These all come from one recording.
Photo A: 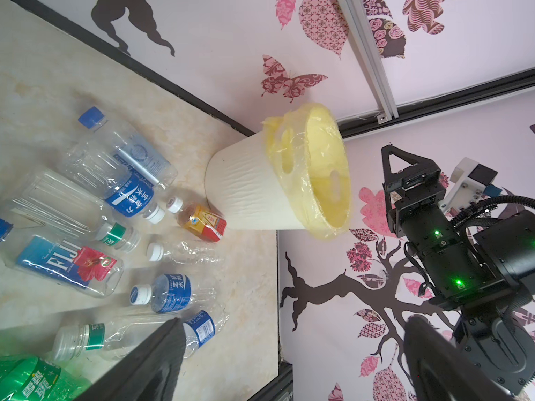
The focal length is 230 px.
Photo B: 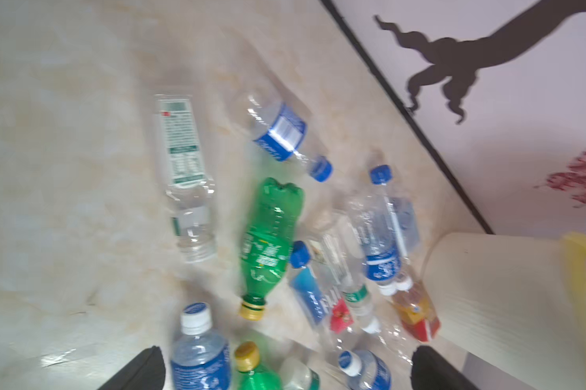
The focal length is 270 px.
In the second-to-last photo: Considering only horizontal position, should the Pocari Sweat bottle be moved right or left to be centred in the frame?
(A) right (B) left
A
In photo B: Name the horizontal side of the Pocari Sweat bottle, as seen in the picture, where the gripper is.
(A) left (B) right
B
